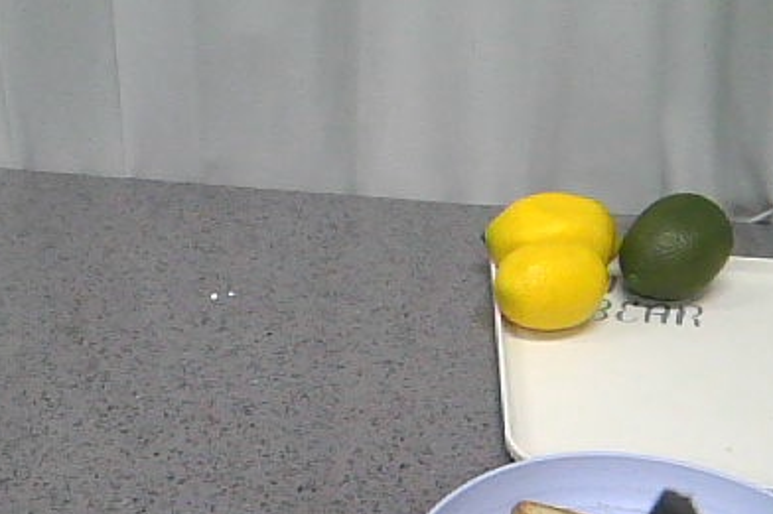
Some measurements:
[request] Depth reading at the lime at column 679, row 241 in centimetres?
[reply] 62.8 cm
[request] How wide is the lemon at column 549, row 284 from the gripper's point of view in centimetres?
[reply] 7.1 cm
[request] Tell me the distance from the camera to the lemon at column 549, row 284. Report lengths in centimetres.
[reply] 59.0 cm
